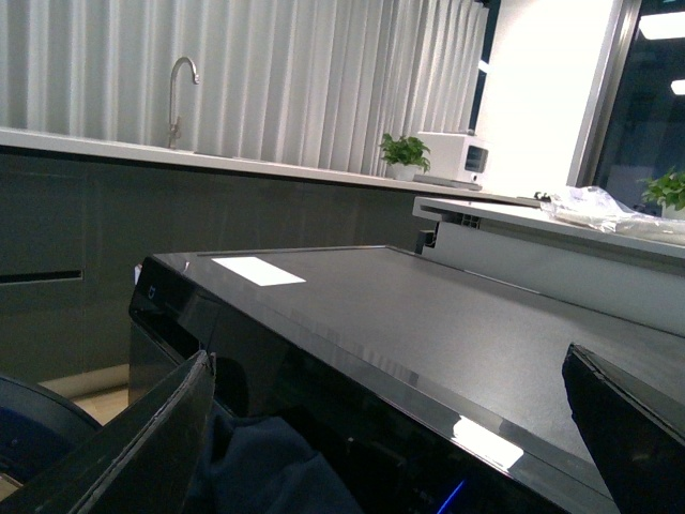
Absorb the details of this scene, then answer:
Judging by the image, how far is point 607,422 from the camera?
0.278 ft

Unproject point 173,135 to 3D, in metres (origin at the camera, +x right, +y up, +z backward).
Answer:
(-0.734, 0.549, -1.837)

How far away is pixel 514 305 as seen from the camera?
630mm

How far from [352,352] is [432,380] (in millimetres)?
72

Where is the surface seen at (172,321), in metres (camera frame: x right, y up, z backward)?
(-0.206, -0.072, -0.514)

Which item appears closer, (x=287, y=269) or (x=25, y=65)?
(x=287, y=269)

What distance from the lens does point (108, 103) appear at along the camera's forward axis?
1656 mm

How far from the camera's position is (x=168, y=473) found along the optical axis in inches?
3.16

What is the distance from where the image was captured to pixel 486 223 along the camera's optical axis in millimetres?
829

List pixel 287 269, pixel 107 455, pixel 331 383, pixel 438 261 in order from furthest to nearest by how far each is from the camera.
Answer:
pixel 438 261 → pixel 287 269 → pixel 331 383 → pixel 107 455

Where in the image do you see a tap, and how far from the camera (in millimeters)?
[173,132], 1835 millimeters

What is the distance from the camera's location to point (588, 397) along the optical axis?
9.0 cm

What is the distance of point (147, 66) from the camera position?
1724 millimetres

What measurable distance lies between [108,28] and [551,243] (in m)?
1.745

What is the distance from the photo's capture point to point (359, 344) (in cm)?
39.3

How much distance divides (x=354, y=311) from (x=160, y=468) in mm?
415

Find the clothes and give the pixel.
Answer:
(269,471)

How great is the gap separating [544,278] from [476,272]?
0.416 feet

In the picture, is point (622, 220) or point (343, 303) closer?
point (343, 303)
